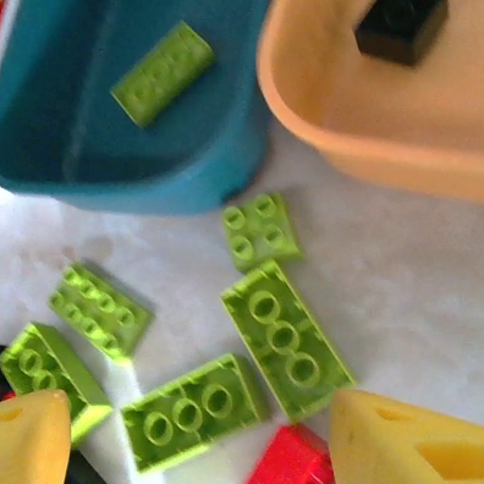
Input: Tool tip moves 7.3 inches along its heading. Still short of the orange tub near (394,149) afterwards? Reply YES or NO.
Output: NO
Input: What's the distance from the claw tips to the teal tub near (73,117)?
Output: 10.7 inches
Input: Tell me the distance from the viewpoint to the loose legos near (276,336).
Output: 8.4 inches
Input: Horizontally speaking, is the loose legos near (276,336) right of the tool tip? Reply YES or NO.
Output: YES
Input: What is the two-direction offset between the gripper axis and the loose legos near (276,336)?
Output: Right 1.4 inches / down 2.4 inches
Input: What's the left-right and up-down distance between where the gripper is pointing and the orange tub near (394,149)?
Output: Right 2.7 inches / up 1.0 inches
